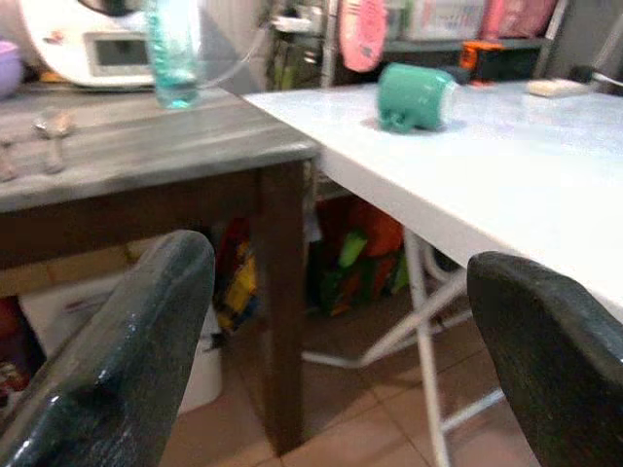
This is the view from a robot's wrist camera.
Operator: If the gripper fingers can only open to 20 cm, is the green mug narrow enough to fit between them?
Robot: Yes.
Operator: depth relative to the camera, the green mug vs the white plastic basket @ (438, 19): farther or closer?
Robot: Closer.
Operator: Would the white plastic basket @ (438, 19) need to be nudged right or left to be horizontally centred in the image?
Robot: Left.
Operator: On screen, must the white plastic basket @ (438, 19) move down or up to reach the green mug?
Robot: Down.
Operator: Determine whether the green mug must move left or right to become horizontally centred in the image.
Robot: Left.
